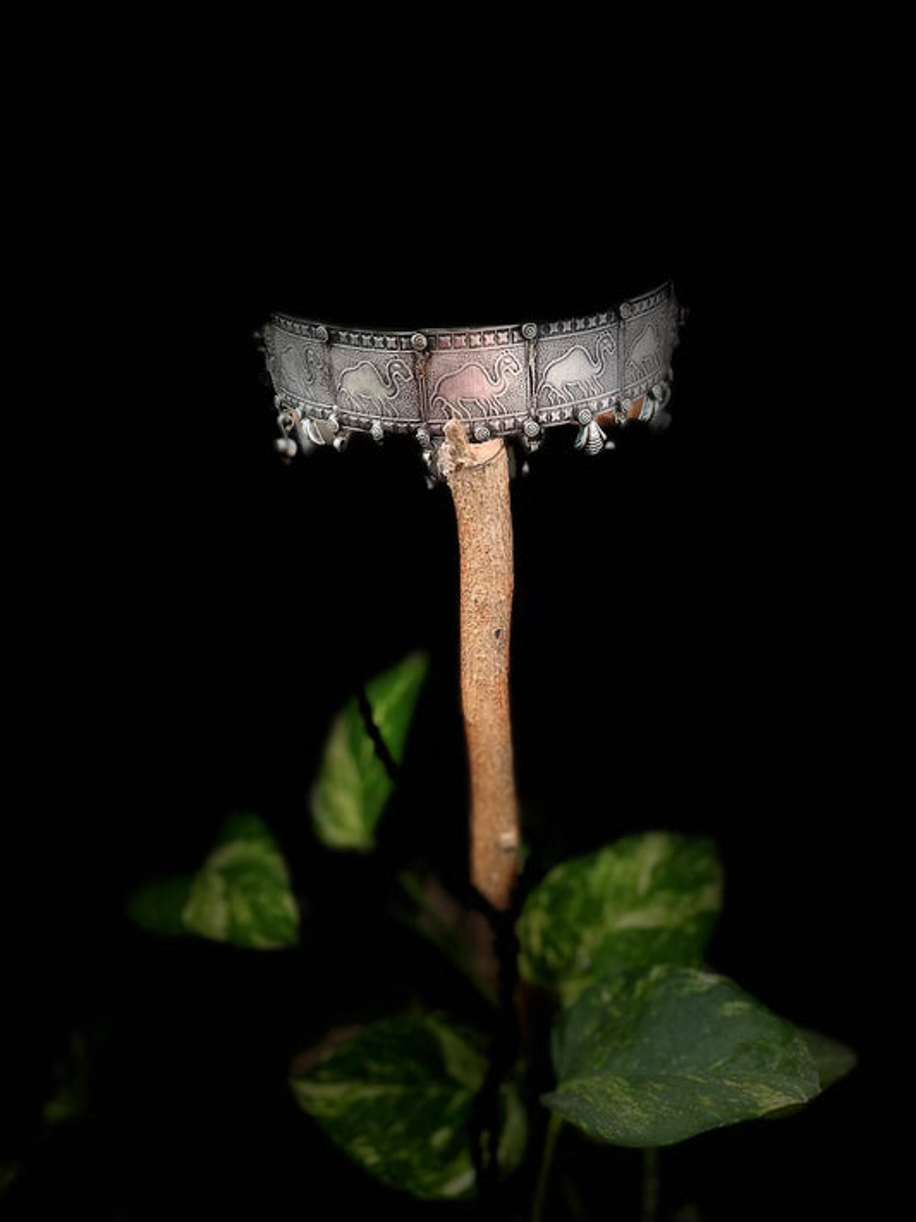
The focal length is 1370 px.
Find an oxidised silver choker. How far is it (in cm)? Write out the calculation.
Pixel: (475, 377)
Opposite edges: (275, 391), (671, 363)
Size in the image = sqrt((671 - 275)^2 + (391 - 363)^2) = 397 px
Physical size: about 11.7 cm
Depth = focal length * physical size / size in the image = 1370 * 11.7 / 397 = 40.4 cm
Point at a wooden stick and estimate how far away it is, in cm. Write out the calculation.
Pixel: (487, 652)
Opposite edges: (463, 425), (500, 910)
Size in the image = sqrt((500 - 463)^2 + (910 - 425)^2) = 486 px
Physical size: about 16.7 cm
Depth = focal length * physical size / size in the image = 1370 * 16.7 / 486 = 47.1 cm
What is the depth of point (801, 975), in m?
0.609
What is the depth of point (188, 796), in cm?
63.8
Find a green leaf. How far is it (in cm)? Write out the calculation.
Pixel: (672, 1057)
Opposite edges: (555, 1061), (810, 1057)
Size in the image = sqrt((810 - 555)^2 + (1061 - 1057)^2) = 255 px
Physical size: about 8.2 cm
Depth = focal length * physical size / size in the image = 1370 * 8.2 / 255 = 44.1 cm
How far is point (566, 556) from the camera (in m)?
0.581
